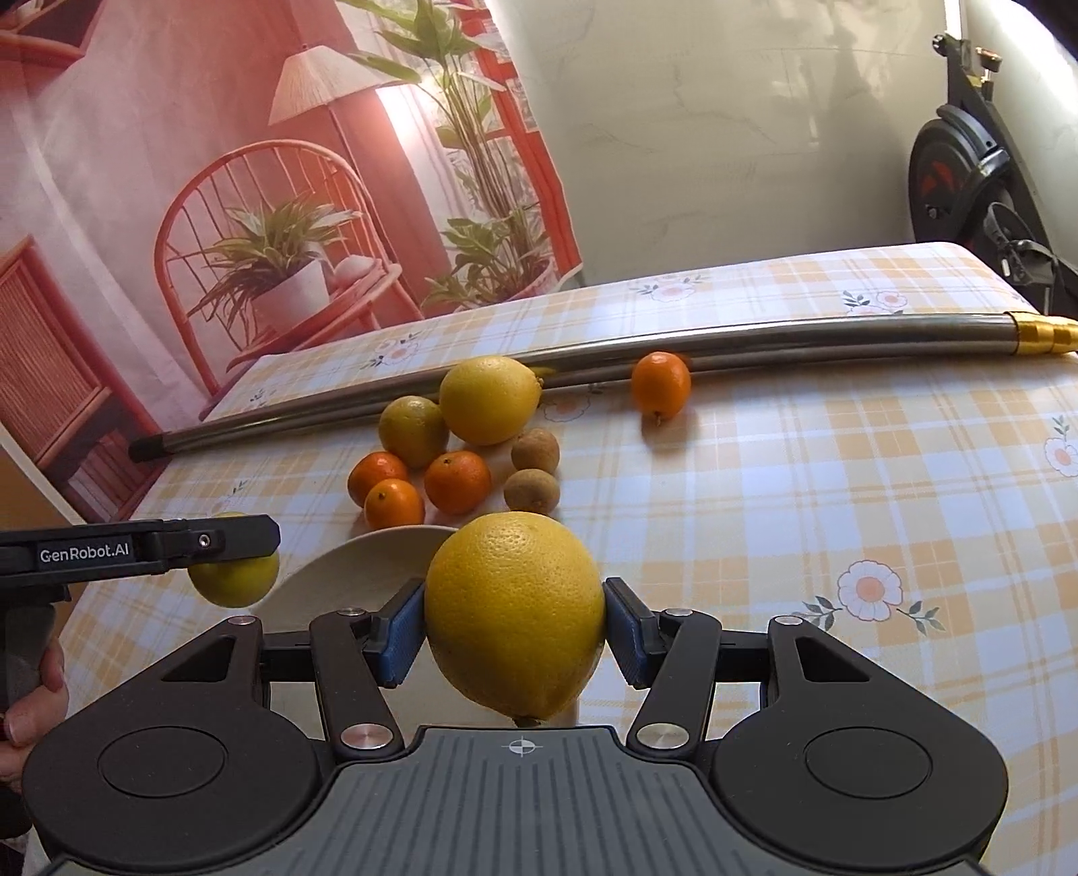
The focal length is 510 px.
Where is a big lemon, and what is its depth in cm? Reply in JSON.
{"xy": [516, 610], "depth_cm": 10.8}
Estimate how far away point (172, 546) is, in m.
0.150
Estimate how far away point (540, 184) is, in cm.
105.5
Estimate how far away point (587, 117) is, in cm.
105.1
